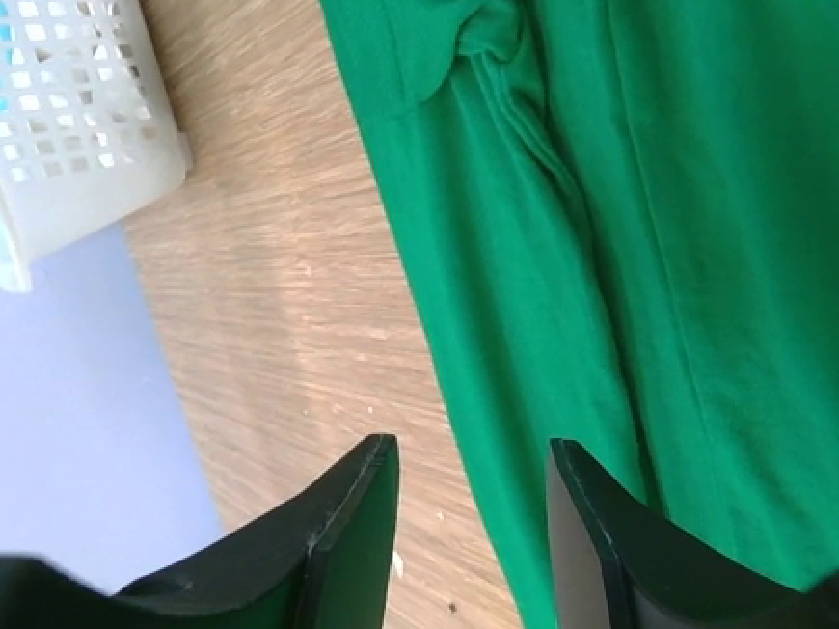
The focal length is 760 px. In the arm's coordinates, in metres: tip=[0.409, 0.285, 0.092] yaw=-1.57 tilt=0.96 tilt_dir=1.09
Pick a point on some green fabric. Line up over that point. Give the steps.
Green fabric: at (737, 170)
Going straight down, the gripper lands at: (680, 362)
Offset right in the picture ≈ 0.011 m
Offset up in the picture ≈ 0.049 m
Picture right, in the arm's axes = (cos(yaw), sin(yaw)) = (cos(-1.57), sin(-1.57)) = (0.001, -1.000)
Picture up, in the arm's axes = (-sin(yaw), cos(yaw)) = (1.000, 0.001)
Move = offset right × picture right + offset up × picture up = 0.011 × (0.001, -1.000) + 0.049 × (1.000, 0.001) = (0.049, -0.011) m
Goal = tip + move = (0.409, 0.285) + (0.049, -0.011) = (0.458, 0.274) m
Length of the move = √(0.049² + (-0.011)²) = 0.050 m
Lined up before moving (within 0.02 m)? 0.050 ≥ 0.02, so no
